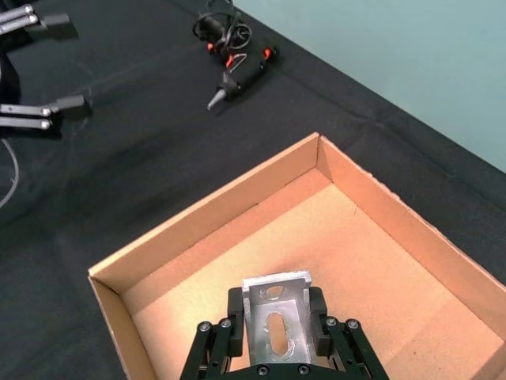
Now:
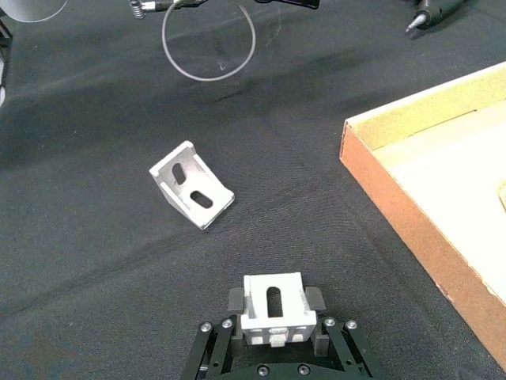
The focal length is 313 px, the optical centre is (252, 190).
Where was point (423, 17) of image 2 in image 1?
[222, 93]
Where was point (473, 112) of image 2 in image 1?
[255, 205]
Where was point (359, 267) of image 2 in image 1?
out of view
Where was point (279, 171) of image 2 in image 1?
[50, 318]
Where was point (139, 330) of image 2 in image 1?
out of view
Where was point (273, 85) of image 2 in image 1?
[66, 197]
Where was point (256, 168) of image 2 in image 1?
[25, 318]
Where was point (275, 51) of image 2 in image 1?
[77, 147]
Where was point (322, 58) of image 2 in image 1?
[124, 151]
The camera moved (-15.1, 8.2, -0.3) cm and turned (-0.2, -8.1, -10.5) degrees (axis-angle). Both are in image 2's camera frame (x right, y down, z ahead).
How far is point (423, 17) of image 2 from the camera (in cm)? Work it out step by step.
Same point in image 1: (222, 93)
Lens distortion: small
Corrected for the turn = (222, 93) rotated by (0.2, 8.1, 10.5) degrees = (284, 92)
Disparity in x = 284 - 423 = -139 px
Pixels from centre = 284 - 252 = 32 px
Depth = (focal length × move right - pixels from centre × move ahead) / disparity = (313 × (-15.1) - 32 × (-0.3)) / (-139) = (-4726.3 - (-9.6)) / (-139) = -4716.7 / (-139) = 33.9 cm
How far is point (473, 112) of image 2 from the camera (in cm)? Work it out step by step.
Same point in image 1: (255, 205)
Lens distortion: small
Corrected for the turn = (255, 205) rotated by (0.2, 8.1, 10.5) degrees = (297, 208)
Disparity in x = 297 - 473 = -176 px
Pixels from centre = 297 - 252 = 45 px
Depth = (focal length × move right - pixels from centre × move ahead) / disparity = (313 × (-15.1) - 45 × (-0.3)) / (-176) = (-4726.3 - (-13.5)) / (-176) = -4712.8 / (-176) = 26.8 cm
